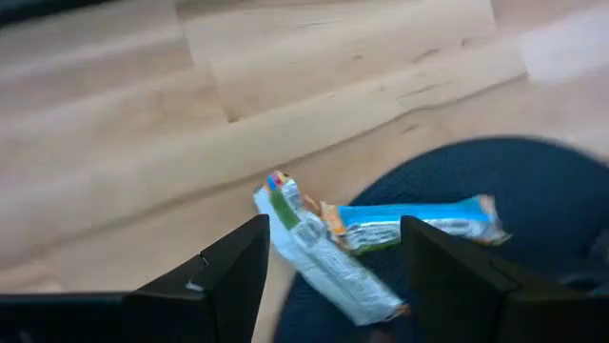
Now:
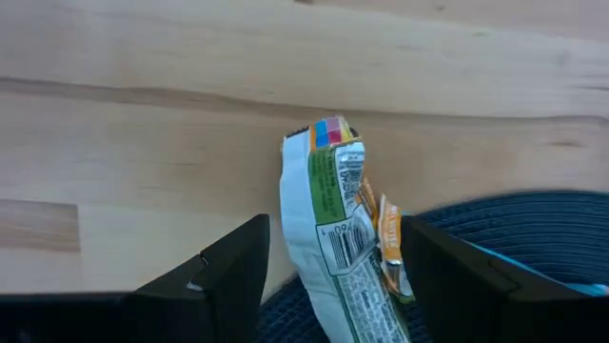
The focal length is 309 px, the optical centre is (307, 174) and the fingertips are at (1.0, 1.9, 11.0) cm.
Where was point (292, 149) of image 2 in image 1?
[260, 198]
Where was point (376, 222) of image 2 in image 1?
[322, 217]
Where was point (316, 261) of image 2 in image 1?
[297, 251]
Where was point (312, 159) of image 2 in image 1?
[271, 199]
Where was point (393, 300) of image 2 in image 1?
[351, 256]
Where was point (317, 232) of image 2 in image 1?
[290, 235]
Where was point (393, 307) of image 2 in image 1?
[353, 259]
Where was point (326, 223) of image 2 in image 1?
[292, 228]
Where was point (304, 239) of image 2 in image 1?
[285, 241]
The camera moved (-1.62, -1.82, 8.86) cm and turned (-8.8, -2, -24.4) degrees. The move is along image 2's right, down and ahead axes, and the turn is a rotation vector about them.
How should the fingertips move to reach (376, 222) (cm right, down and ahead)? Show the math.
In image 1: (322, 217)
Lens distortion: small
Corrected for the turn = (322, 217) rotated by (8.8, 2, 24.4) degrees = (323, 175)
Parallax in x = 323 − 376 = -53 px
Pixels from centre = 323 − 307 = 16 px
Depth = (focal length × move right − pixels from centre × move ahead) ÷ parallax = (309 × (-1.62) − 16 × 8.86) ÷ (-53) = (-500.58 − 141.76) ÷ (-53) = -642.34 ÷ (-53) = 12.1 cm
Right of the camera = (x − centre x) × depth ÷ focal length = (376 − 307) × 12.1 ÷ 309 = 2.7 cm
Down from the camera = (y − centre y) × depth ÷ focal length = (222 − 174) × 12.1 ÷ 309 = 1.9 cm
Offset = (right, down, depth) − fingertips = (2.7, 1.9, 12.1) − (1.0, 1.9, 11.0) = (1.7, 0.0, 1.1) cm
Would the fingertips close on that exact spot? maybe
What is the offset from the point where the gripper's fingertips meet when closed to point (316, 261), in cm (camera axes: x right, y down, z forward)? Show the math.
In image 1: (297, 251)
Lens distortion: small
Corrected for the turn = (297, 251) rotated by (8.8, 2, 24.4) degrees = (287, 195)
Parallax in y = 195 − 261 = -66 px
Pixels from centre = 195 − 174 = 21 px
Depth = (focal length × move down − pixels from centre × move ahead) ÷ parallax = (309 × (-1.82) − 21 × 8.86) ÷ (-66) = (-562.38 − 186.06) ÷ (-66) = -748.44 ÷ (-66) = 11.3 cm
Right of the camera = (x − centre x) × depth ÷ focal length = (316 − 307) × 11.3 ÷ 309 = 0.3 cm
Down from the camera = (y − centre y) × depth ÷ focal length = (261 − 174) × 11.3 ÷ 309 = 3.2 cm
Offset = (right, down, depth) − fingertips = (0.3, 3.2, 11.3) − (1.0, 1.9, 11.0) = (-0.7, 1.3, 0.3) cm
Would the fingertips close on that exact spot? maybe
